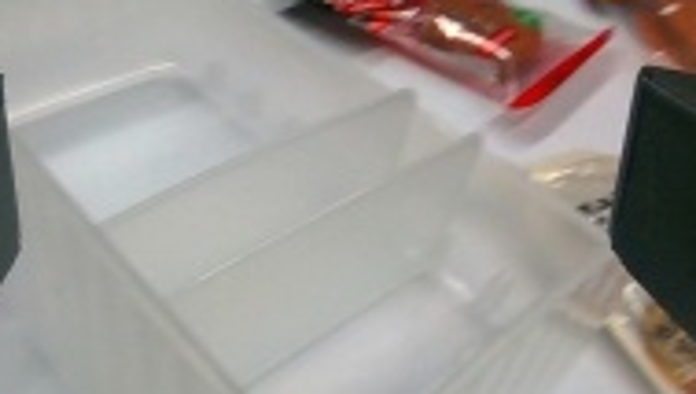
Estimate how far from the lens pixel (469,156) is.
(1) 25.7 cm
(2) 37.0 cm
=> 1
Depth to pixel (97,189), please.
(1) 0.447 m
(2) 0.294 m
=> 2
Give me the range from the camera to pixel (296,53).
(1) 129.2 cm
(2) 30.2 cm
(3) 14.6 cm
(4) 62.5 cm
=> 2
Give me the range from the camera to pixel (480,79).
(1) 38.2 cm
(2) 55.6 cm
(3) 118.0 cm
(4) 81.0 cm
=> 1
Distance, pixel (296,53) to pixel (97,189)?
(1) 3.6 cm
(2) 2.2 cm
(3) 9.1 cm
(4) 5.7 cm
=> 3
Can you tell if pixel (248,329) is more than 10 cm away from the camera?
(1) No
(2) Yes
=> 2
